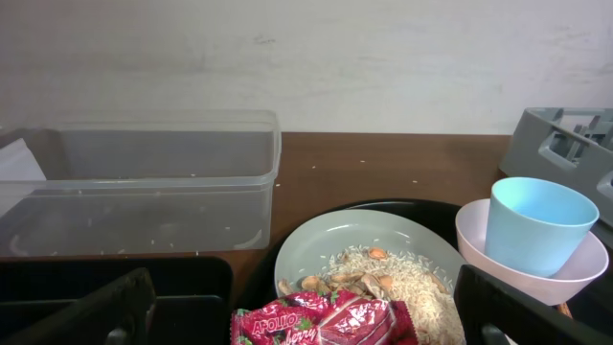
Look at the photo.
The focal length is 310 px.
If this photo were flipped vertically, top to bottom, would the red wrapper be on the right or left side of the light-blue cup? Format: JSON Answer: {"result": "left"}
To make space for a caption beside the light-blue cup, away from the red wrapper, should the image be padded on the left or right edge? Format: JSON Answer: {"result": "right"}
